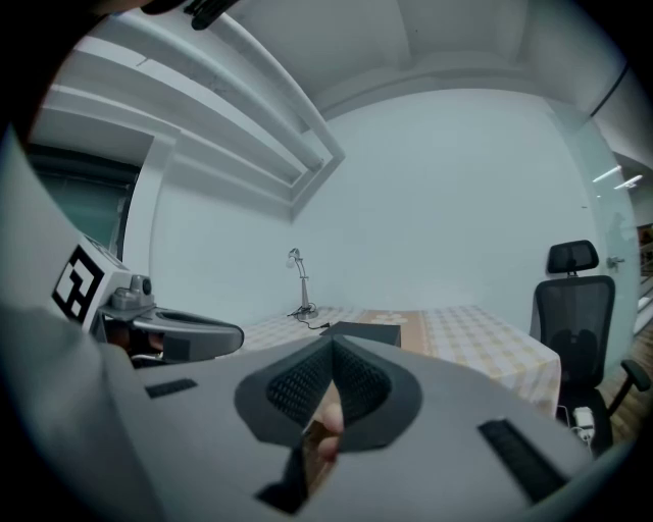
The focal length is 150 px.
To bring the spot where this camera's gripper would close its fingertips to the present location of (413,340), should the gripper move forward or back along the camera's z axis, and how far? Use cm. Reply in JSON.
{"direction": "forward", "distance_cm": 36.0}

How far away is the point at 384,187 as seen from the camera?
91.8cm

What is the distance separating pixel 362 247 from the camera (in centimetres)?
96.8

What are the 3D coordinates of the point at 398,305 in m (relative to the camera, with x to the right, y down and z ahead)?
(0.400, 0.274, 0.848)

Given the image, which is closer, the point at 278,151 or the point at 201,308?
the point at 201,308

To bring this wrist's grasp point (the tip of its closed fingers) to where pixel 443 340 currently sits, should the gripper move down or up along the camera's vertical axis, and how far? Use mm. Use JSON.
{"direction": "down", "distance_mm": 222}

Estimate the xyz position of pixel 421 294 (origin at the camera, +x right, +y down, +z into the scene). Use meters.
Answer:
(0.519, 0.200, 0.791)

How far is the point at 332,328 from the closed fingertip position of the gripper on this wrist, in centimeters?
36.7

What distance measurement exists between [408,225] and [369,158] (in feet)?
1.87

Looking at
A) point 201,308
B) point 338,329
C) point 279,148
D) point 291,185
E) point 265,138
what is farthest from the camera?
point 291,185

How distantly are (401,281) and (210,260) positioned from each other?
1063 millimetres

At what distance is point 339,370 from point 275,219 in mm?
1180

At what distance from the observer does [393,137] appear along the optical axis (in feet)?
2.92

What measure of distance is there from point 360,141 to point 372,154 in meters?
0.18

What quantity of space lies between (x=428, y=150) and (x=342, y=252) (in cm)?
90.8

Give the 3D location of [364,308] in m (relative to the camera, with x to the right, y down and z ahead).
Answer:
(0.215, 0.314, 0.940)

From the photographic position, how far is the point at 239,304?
2.570 feet

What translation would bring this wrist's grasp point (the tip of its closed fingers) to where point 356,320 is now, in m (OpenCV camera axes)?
(0.141, 0.270, 0.660)

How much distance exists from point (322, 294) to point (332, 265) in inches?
8.58

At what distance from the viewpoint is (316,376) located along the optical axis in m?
0.08

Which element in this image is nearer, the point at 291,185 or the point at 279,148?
the point at 279,148

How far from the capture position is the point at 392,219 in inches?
34.99

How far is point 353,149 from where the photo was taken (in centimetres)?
102.9

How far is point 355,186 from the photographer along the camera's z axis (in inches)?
39.71

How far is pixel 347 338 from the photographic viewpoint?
9.7cm

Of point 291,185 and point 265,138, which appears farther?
point 291,185

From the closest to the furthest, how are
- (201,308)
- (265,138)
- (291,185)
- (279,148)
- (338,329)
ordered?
(338,329) < (201,308) < (265,138) < (279,148) < (291,185)
